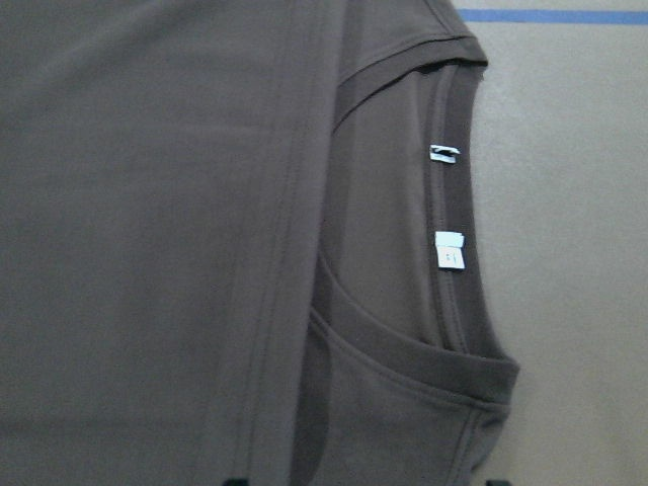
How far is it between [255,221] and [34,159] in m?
0.130

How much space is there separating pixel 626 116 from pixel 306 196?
7.01 inches

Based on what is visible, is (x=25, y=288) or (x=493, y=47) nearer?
(x=25, y=288)

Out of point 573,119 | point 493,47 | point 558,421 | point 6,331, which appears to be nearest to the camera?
point 558,421

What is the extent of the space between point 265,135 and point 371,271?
0.096 m

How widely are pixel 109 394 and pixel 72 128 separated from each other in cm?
14.9

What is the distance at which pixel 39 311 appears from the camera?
0.223m

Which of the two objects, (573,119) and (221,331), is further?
(573,119)

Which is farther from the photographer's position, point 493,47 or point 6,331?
point 493,47

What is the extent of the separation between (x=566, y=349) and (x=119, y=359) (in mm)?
201

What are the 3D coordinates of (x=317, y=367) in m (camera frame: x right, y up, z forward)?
(-0.003, -0.056, 0.208)

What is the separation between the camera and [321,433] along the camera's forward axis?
19.8 cm

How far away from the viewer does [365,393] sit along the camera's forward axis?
0.203 meters

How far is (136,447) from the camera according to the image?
0.653 ft

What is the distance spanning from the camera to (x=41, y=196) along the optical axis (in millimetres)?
246

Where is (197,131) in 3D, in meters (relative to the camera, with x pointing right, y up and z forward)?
(-0.070, 0.061, 0.258)

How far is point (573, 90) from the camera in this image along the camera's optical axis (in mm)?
259

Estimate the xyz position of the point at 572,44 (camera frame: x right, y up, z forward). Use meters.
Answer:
(0.144, 0.115, 0.271)

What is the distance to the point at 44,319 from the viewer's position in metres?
0.222

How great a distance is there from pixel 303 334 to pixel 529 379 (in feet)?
0.331

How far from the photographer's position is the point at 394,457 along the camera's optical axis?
193 mm

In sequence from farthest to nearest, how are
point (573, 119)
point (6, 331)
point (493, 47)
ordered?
point (493, 47), point (573, 119), point (6, 331)

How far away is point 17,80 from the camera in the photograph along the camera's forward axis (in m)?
0.276
